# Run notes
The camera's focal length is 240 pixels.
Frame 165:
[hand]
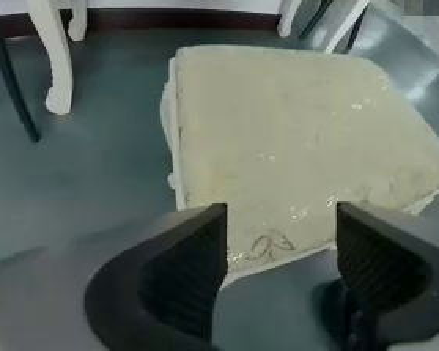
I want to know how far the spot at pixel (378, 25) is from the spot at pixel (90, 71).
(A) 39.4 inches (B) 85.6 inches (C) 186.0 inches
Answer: B
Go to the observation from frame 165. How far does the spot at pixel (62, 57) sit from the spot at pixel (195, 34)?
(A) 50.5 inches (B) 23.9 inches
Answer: B
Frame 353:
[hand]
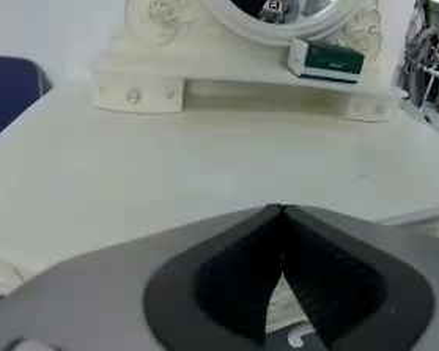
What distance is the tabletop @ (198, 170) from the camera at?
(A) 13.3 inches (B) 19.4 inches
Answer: A
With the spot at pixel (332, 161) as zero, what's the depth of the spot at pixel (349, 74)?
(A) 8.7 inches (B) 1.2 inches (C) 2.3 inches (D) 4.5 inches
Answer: C
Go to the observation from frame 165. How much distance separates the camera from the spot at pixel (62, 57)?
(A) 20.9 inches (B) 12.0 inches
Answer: A
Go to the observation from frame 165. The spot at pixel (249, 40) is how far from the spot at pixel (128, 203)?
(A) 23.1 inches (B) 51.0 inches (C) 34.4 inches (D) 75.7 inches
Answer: C
